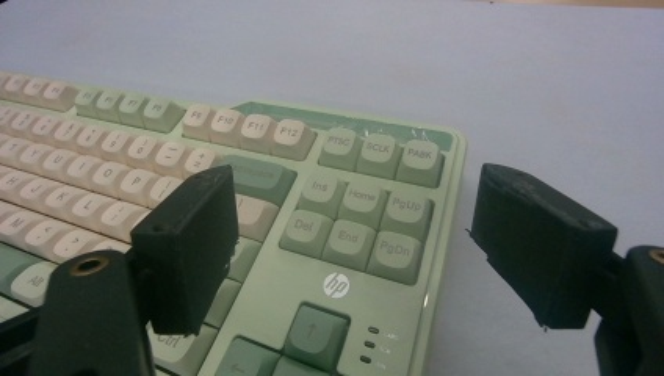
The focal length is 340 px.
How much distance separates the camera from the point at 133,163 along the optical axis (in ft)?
0.585

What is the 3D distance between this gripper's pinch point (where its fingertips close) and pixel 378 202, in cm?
3.0

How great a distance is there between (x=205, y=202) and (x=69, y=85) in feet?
0.697

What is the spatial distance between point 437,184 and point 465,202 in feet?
0.129

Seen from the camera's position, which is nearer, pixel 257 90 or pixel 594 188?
pixel 594 188

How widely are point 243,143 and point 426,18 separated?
0.747ft

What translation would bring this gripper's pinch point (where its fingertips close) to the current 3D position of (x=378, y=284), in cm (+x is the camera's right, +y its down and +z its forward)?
(0.9, 3.0, 1.8)

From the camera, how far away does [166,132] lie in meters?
0.194

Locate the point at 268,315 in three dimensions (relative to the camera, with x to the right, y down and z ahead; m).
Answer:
(-0.024, 0.048, 0.128)

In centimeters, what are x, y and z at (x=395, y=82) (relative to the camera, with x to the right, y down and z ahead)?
(4.7, -7.8, 25.1)

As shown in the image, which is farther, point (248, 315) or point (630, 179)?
point (630, 179)

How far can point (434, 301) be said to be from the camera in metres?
0.126

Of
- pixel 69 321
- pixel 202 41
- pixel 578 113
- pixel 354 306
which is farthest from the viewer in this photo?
pixel 202 41

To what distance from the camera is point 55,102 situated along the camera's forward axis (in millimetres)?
217

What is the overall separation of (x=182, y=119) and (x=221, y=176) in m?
0.128

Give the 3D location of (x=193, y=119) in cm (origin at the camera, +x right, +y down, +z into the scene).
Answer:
(-7.5, -3.7, 18.5)

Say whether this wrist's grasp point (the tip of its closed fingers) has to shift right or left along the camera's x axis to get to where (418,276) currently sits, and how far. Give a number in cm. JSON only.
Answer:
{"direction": "right", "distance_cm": 2.5}

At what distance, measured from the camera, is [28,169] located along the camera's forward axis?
188 mm

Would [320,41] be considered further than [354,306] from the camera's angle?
Yes

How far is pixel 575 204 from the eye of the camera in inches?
2.98

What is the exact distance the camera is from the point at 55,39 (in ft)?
1.184

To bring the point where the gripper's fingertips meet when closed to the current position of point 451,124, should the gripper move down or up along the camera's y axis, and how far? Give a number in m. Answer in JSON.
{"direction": "up", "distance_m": 0.047}

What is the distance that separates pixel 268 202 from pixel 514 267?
0.101m

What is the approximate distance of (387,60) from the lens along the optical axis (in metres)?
0.271

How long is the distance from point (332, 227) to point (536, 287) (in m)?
0.077

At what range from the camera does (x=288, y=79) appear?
269 mm

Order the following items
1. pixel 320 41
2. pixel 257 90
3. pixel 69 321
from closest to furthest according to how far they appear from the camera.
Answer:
1. pixel 69 321
2. pixel 257 90
3. pixel 320 41
